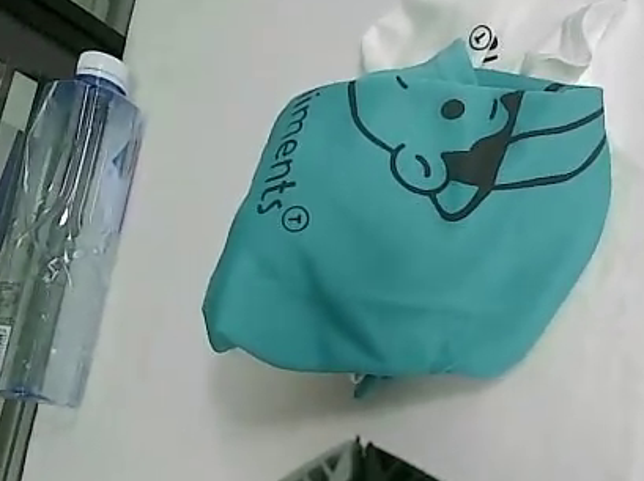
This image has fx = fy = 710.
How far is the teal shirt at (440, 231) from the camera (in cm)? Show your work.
Real span ≈ 15.4 cm
Edges: (258, 167), (577, 280)
Span in the image = √((577 − 258)² + (280 − 167)²) = 338 px
Distance = focal length × real span / span in the image = 710 × 15.4 / 338 = 32.3 cm
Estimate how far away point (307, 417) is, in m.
0.358
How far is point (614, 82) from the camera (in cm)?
31.1
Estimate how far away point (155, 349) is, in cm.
43.5
